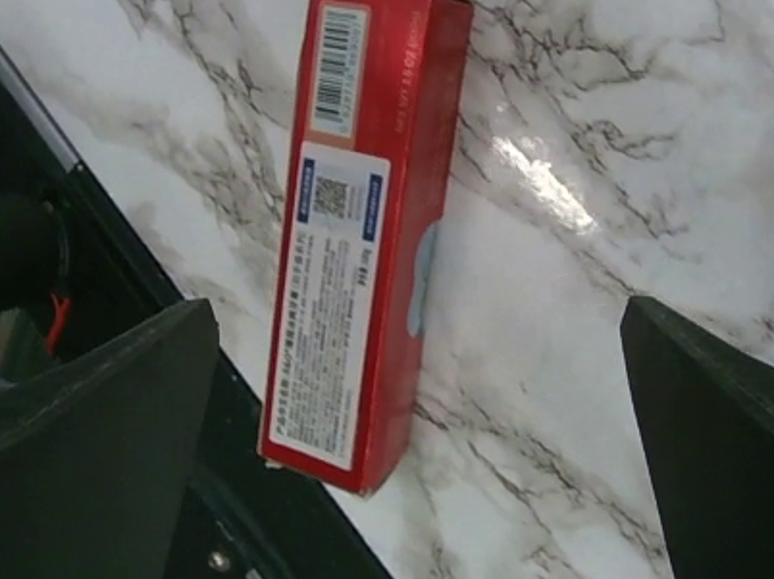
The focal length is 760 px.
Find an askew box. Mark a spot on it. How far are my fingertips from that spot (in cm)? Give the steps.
Where the fingertips would meet: pixel (415, 317), depth ≈ 14.9 cm
Askew box: pixel (384, 58), depth ≈ 25.2 cm
Ahead = object depth - fingertip depth = 25.2 - 14.9 = 10.3 cm
Right of the fingertips ≈ -1.5 cm
Down from the fingertips ≈ -7.3 cm
Straight-line distance = √(ahead² + right² + down²) = √(10.3² + (-1.5)² + (-7.3)²) = 12.7 cm
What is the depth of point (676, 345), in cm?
11.6
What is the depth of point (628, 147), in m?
0.264
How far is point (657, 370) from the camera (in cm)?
12.6
